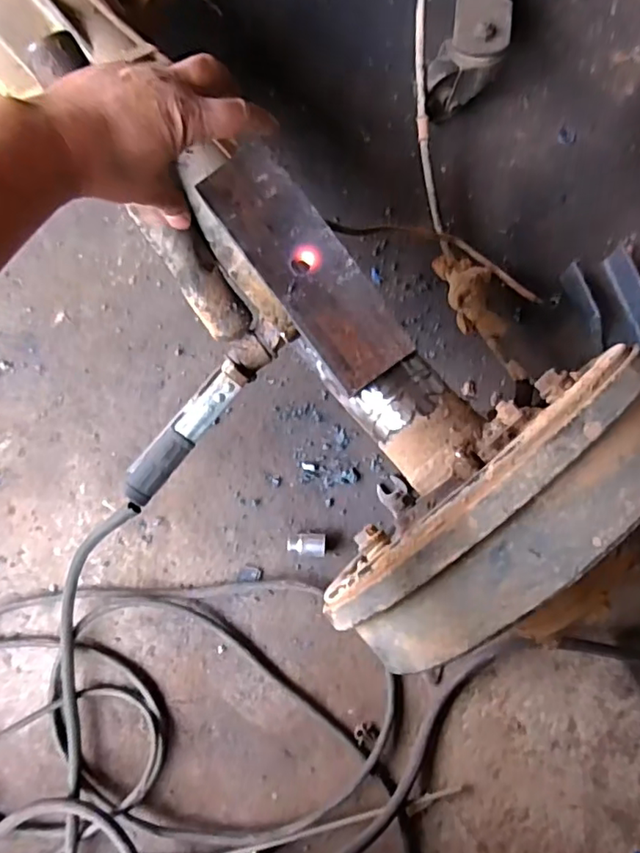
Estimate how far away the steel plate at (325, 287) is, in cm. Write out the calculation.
Edges: (228, 159), (386, 373)
Actual size ≈ 19.8 cm
Size in pixels = √((386 - 228)² + (373 - 159)²) = 266 px
Focal length ≈ 580 px
Distance = focal length · actual size / size in pixels = 580 · 19.8 / 266 = 43.2 cm
